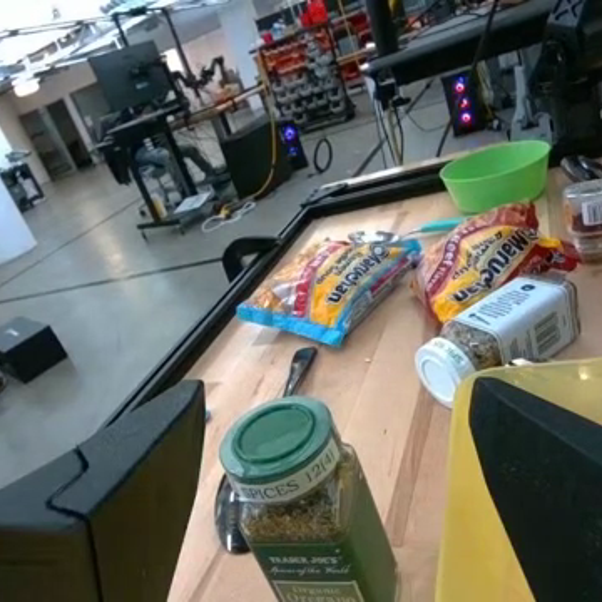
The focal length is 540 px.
Which fits the blank to make this true, farther from or closer to: 'the green-lidded jar at pixel (x=311, y=527) is ___ the camera than the spice jar at pixel (x=520, y=325)'?
(A) closer to (B) farther from
=> (A) closer to
In a depth map from this camera where larger values mean farther, would the spice jar at pixel (x=520, y=325) have a smaller value than the green-lidded jar at pixel (x=311, y=527)?
(A) no (B) yes
=> (A) no
The spice jar at pixel (x=520, y=325) should sit in the middle of the final image. Adding canvas is not allowed, only trimming: which side, right or left?
(A) right (B) left
=> (B) left
Counting objects from the left edge of the photo, would the spice jar at pixel (x=520, y=325) be counted before the packet at pixel (x=323, y=291)?
(A) no (B) yes
=> (A) no
